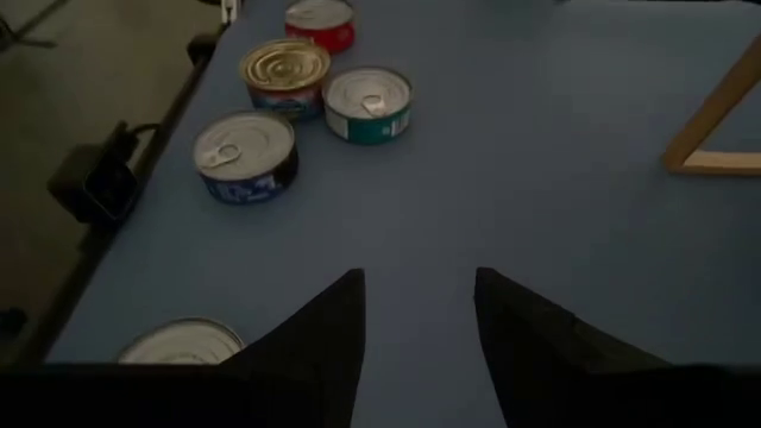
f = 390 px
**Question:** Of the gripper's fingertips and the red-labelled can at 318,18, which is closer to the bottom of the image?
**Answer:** the gripper's fingertips

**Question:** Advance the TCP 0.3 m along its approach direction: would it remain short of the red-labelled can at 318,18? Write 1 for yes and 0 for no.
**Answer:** 1

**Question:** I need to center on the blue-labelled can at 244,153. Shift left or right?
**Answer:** left

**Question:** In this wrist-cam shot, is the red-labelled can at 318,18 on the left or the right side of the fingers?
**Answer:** left

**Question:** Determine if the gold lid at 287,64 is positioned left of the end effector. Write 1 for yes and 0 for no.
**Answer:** 1

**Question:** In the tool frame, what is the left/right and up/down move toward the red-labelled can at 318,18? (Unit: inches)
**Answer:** left: 3.5, then up: 4.5

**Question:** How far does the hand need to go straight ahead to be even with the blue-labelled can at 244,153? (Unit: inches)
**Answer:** 8.5

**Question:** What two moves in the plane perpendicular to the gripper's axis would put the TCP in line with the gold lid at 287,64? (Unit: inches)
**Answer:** left: 4.1, then up: 2.4

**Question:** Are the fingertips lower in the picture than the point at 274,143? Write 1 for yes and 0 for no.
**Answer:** 1

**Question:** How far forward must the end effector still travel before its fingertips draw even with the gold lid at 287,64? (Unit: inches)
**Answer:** 12.0

